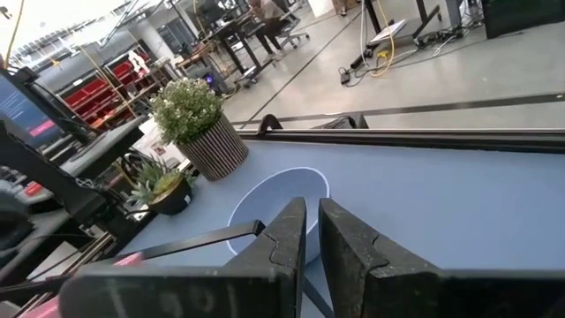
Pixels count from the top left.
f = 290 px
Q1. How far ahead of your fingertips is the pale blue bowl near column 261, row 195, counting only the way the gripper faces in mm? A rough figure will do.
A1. 231

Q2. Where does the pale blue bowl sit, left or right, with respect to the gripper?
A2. left

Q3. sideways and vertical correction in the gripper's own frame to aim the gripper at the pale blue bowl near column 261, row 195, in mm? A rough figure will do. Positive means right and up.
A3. [-42, -115]

